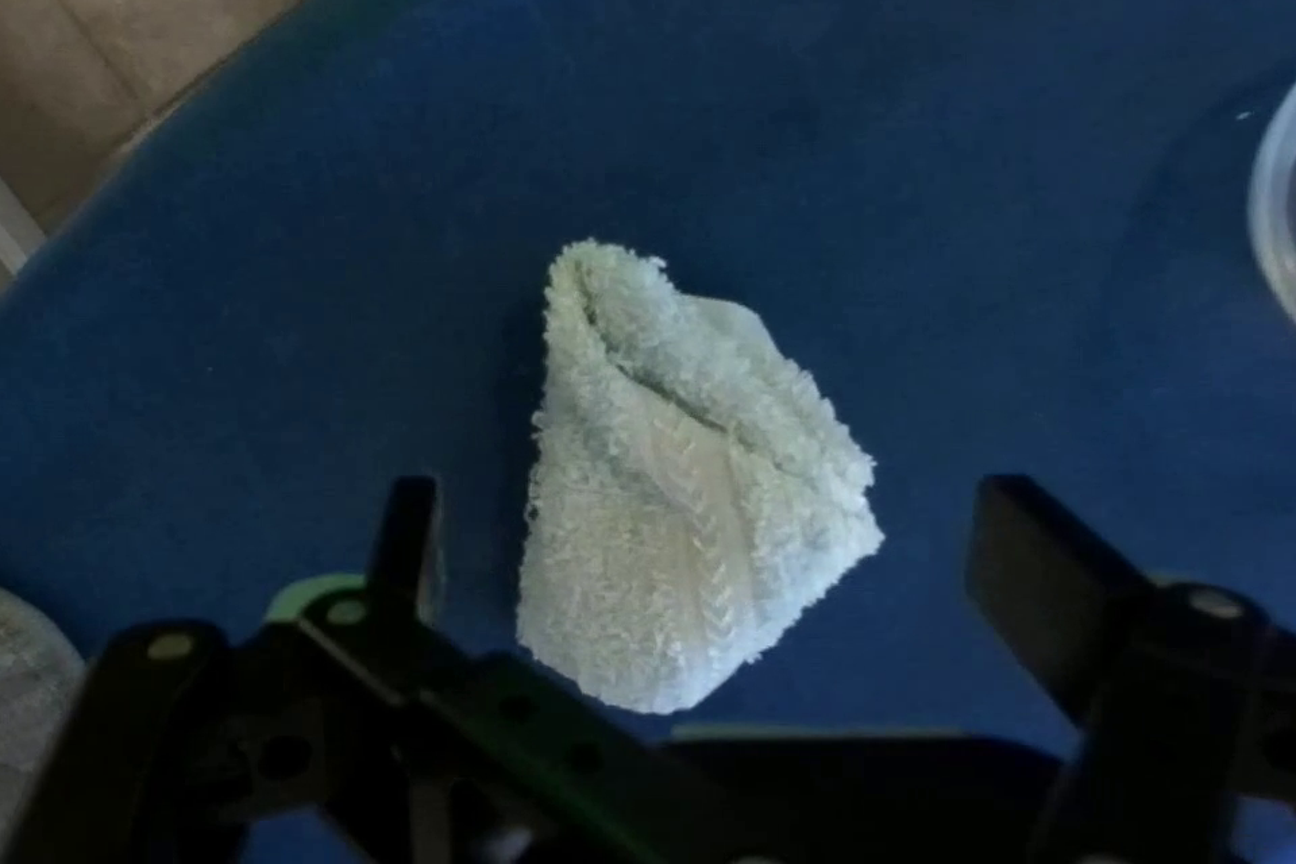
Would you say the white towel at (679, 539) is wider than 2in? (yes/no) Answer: Yes
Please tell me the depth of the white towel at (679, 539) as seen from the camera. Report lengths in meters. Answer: 0.217m
